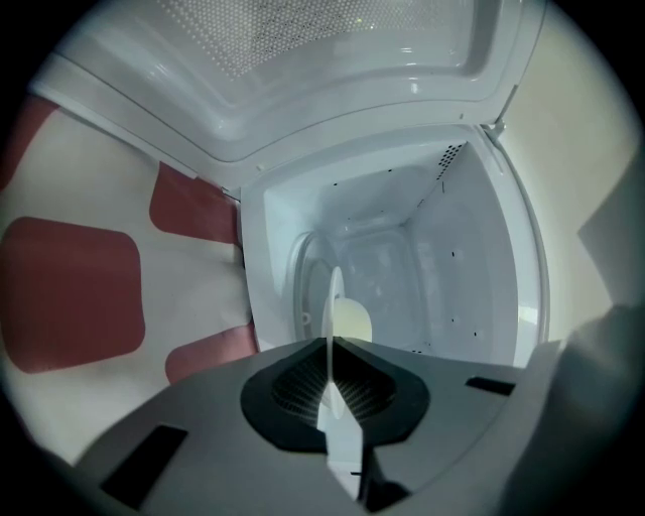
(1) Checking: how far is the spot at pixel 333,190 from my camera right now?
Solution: 16.4 centimetres
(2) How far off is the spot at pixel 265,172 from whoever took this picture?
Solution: 10.4 centimetres
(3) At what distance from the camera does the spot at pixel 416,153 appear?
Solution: 9.5 centimetres
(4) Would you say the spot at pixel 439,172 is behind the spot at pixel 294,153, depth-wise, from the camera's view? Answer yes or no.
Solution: Yes
